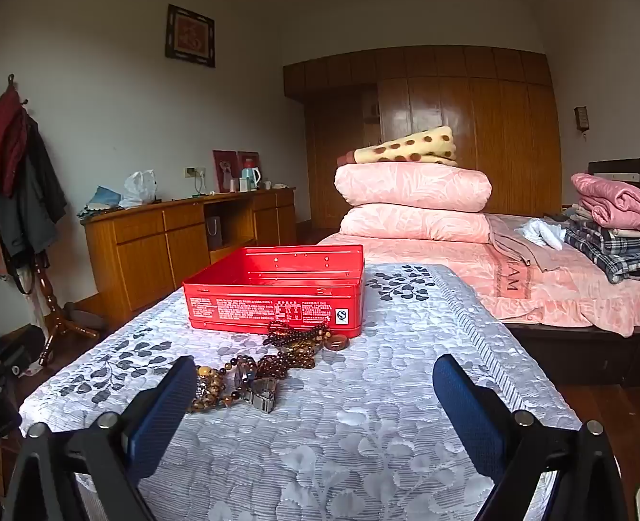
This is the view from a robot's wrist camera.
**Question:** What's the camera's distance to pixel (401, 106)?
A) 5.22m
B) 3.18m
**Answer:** B

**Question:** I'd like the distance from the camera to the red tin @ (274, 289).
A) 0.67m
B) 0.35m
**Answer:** B

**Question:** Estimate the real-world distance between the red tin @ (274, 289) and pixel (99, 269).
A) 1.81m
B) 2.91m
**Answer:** A

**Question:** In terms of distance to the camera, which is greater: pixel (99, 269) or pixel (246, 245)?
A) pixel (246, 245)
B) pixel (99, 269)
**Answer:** A

